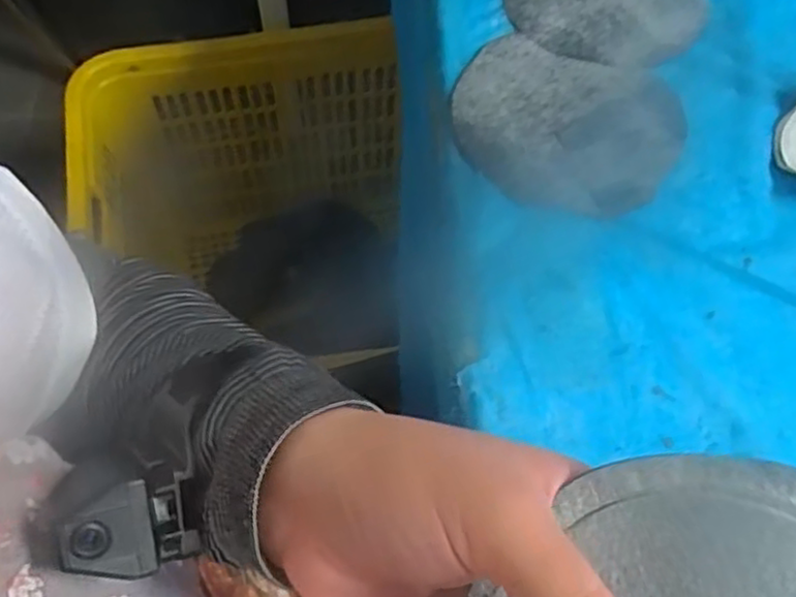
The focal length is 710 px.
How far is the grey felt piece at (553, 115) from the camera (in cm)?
46.9
